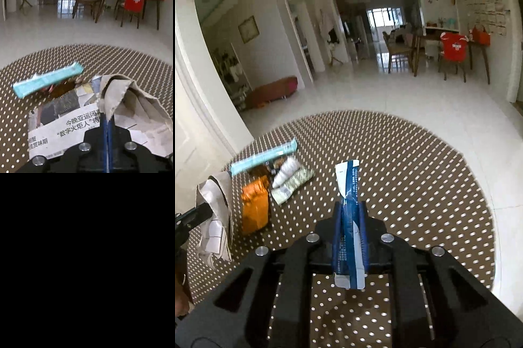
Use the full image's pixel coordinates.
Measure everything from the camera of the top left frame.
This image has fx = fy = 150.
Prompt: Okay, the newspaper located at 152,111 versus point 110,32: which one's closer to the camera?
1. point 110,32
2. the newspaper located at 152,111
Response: 2. the newspaper located at 152,111

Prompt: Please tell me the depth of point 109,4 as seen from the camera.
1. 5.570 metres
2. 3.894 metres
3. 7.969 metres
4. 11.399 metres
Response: 2. 3.894 metres

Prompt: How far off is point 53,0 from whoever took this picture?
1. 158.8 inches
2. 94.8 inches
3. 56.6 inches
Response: 1. 158.8 inches

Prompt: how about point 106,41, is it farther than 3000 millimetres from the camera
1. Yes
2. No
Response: 2. No

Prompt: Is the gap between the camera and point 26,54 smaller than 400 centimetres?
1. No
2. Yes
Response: 2. Yes

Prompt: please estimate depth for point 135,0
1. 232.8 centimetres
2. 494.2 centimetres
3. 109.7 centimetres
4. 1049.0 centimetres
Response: 1. 232.8 centimetres

